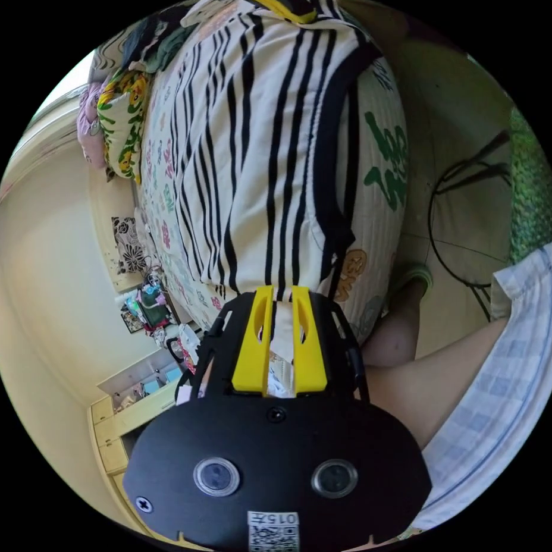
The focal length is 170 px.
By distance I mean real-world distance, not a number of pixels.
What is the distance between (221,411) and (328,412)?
0.036 m

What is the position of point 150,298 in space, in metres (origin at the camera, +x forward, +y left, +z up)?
(1.731, 1.571, -0.260)

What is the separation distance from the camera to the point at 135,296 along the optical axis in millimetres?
1661

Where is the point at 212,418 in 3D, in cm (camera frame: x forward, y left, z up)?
(4.1, 2.2, -4.7)

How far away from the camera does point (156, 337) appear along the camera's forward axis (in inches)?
71.19

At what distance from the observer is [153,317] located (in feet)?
5.831

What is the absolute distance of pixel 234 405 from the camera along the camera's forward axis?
0.046m

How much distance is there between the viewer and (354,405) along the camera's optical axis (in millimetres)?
44

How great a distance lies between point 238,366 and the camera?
6.6 centimetres

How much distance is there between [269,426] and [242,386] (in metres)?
0.022

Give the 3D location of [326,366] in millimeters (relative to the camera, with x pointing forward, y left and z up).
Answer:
(65, -22, -39)

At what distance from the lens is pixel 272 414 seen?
45 mm

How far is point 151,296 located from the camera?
5.716 feet

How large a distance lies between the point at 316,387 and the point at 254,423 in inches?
1.14

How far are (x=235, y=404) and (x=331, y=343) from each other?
5.2 centimetres

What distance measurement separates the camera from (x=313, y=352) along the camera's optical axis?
7.2 centimetres
